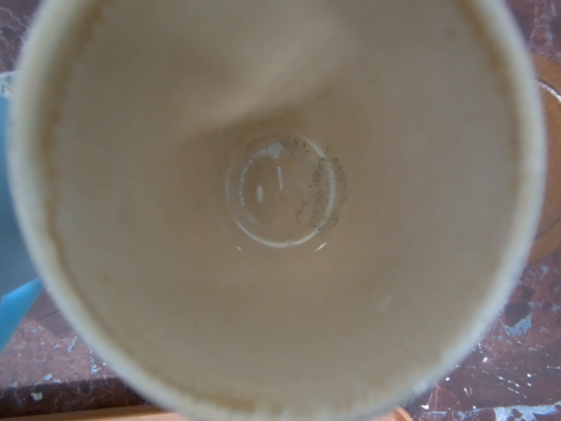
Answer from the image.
Query: Depth reading at the point at (555,293)?
Result: 14.7 cm
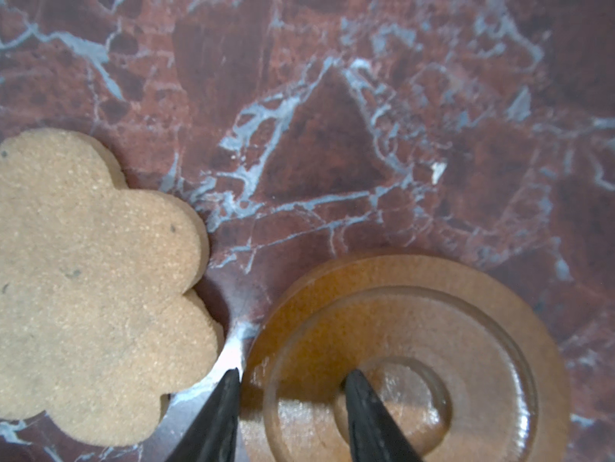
Query: Depth reading at the point at (396,238)?
Result: 9.2 cm
